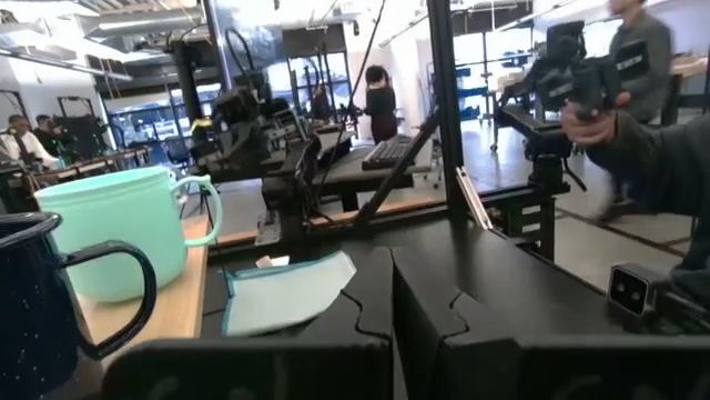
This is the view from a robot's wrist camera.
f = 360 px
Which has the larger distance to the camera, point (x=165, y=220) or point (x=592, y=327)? Point (x=592, y=327)
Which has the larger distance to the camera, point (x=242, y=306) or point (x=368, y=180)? Point (x=368, y=180)
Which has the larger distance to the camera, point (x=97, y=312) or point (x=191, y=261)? Point (x=191, y=261)
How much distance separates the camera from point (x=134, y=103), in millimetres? 4365 millimeters
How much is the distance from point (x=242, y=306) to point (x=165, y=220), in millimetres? 267 millimeters
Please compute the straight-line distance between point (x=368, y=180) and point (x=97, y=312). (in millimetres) 812 millimeters
